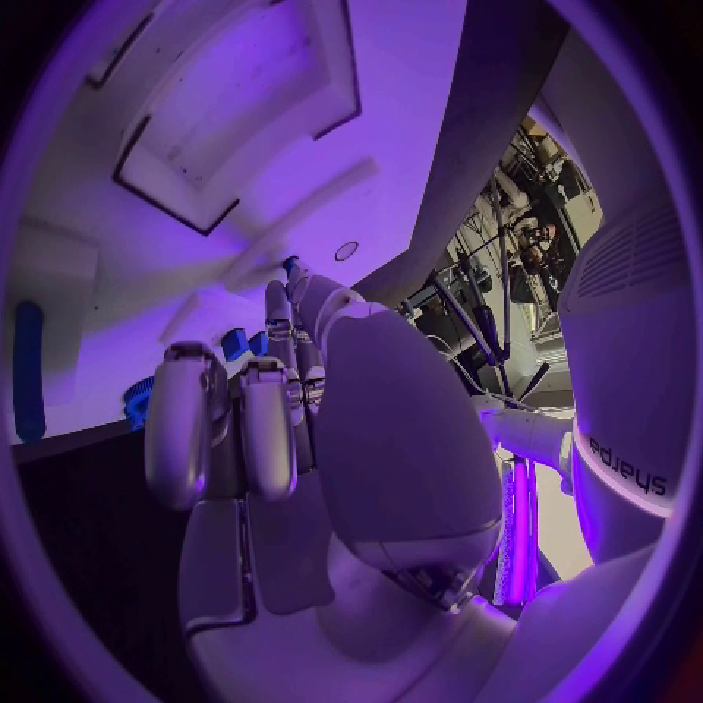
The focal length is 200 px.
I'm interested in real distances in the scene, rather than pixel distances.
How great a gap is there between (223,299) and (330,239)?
0.08 meters

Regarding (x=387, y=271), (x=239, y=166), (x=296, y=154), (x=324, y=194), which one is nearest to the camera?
(x=239, y=166)

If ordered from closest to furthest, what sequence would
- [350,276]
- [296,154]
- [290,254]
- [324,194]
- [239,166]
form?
[239,166]
[296,154]
[324,194]
[290,254]
[350,276]

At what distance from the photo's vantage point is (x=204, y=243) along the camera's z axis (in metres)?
0.08

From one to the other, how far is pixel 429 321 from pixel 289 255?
1.48 metres

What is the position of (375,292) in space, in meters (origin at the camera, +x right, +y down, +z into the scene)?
(0.055, -0.087, 0.361)

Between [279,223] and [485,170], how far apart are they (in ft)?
0.75

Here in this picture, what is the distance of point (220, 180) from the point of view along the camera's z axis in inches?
1.84

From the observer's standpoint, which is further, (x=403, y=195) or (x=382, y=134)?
(x=403, y=195)

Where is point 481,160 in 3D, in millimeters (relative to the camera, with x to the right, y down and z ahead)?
(136, -154, 135)

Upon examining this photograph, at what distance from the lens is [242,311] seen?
0.486ft

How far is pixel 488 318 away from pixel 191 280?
770 mm

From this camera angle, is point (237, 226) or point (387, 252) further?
point (387, 252)

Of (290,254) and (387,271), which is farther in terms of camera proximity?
(387,271)

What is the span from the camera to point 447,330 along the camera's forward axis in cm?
138.7

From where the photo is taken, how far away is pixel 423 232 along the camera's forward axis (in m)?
0.23

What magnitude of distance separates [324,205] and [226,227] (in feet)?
0.18

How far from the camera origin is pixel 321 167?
8.2 centimetres

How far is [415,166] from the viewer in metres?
0.11

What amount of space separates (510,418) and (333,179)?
21.63 inches

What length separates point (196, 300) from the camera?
0.11m

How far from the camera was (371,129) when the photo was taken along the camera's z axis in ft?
0.24

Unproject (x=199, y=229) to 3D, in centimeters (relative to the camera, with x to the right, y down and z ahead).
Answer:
(-5.2, -3.5, 5.4)
